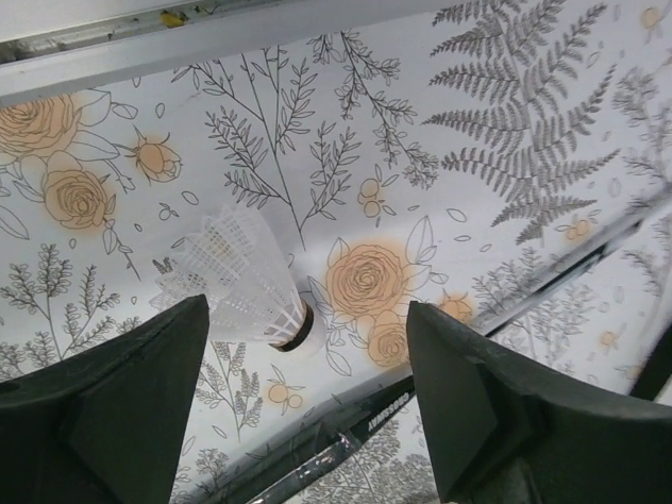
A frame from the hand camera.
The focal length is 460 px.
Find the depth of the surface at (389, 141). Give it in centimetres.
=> 22.0 centimetres.
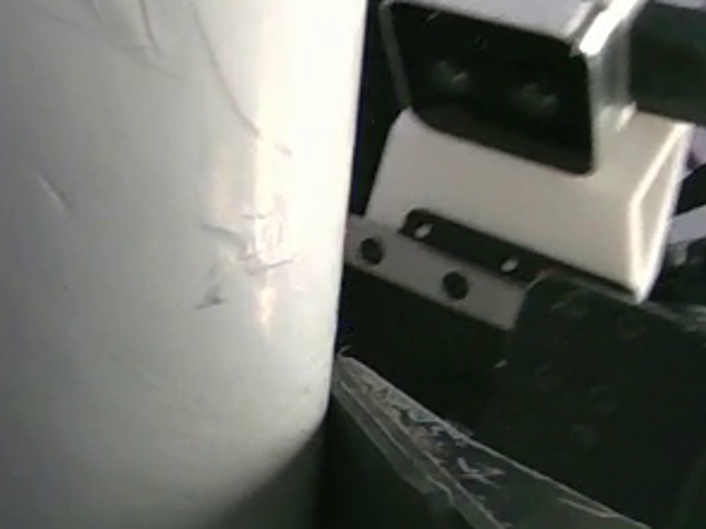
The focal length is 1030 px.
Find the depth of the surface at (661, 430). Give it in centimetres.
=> 19.6 centimetres.
